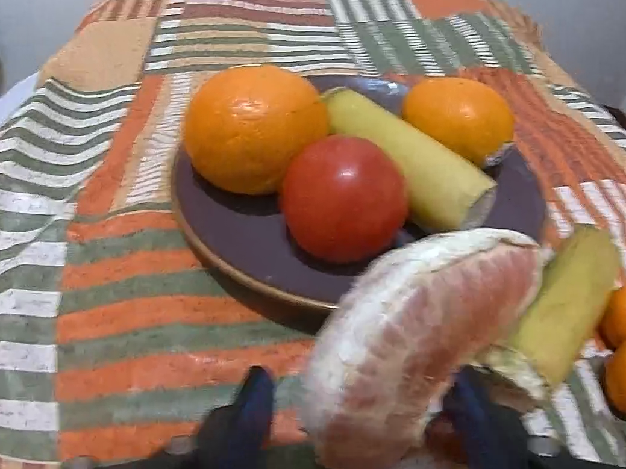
Input: If I push the peeled pomelo wedge from its right side, will it move away from the centre or toward the centre of the photo?
Output: toward the centre
Input: Suppose the tomato at 341,194 is rotated so it points at the peeled pomelo wedge. Does it then point right or left in the camera's view?
Output: right
Input: Which of the tomato at 341,194 or the peeled pomelo wedge would a wiper moving upward from the image's bottom border reach sooner?
Output: the peeled pomelo wedge
